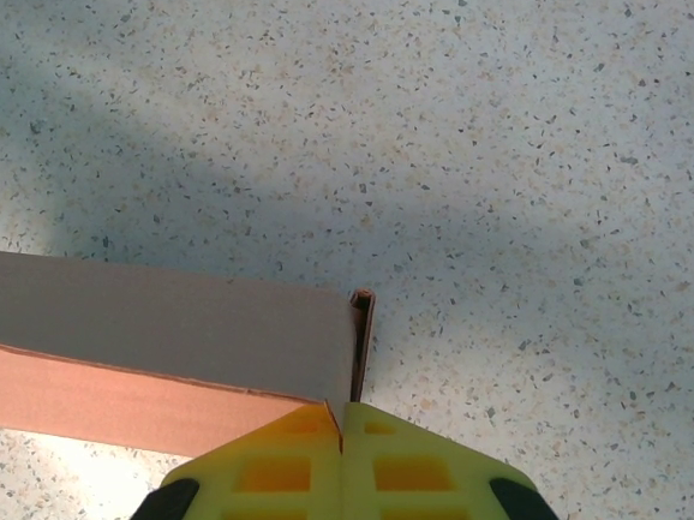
(1) Tell me how far into the scene pixel x=251, y=261 sits, measured from the camera.
[A] 0.214 m
[B] 0.304 m
[C] 0.433 m
[D] 0.150 m
Solution: [A] 0.214 m
(2) Tell me how far into the scene pixel x=94, y=89 sits, measured from the camera.
[A] 0.231 m
[B] 0.348 m
Solution: [A] 0.231 m
(3) Tell me how far into the scene pixel x=602, y=214 sits, measured from the camera.
[A] 0.210 m
[B] 0.443 m
[C] 0.935 m
[D] 0.099 m
Solution: [A] 0.210 m
(4) Tell me how far into the scene pixel x=590, y=251 sits, measured from the camera.
[A] 0.208 m
[B] 0.296 m
[C] 0.145 m
Solution: [A] 0.208 m
(5) Tell me how far into the scene pixel x=579, y=396 sits, measured from the camera.
[A] 0.198 m
[B] 0.316 m
[C] 0.502 m
Solution: [A] 0.198 m
(6) Tell me how far into the scene pixel x=323, y=247 sits, measured from the camera.
[A] 0.495 m
[B] 0.325 m
[C] 0.213 m
[D] 0.140 m
Solution: [C] 0.213 m
(7) What's the depth of pixel x=640, y=444 in this frame?
[A] 0.914 m
[B] 0.422 m
[C] 0.194 m
[D] 1.982 m
Solution: [C] 0.194 m
(8) What's the length of the vector from pixel x=251, y=261 to pixel x=94, y=89?
[A] 0.266 m
[B] 0.180 m
[C] 0.122 m
[D] 0.392 m
Solution: [C] 0.122 m
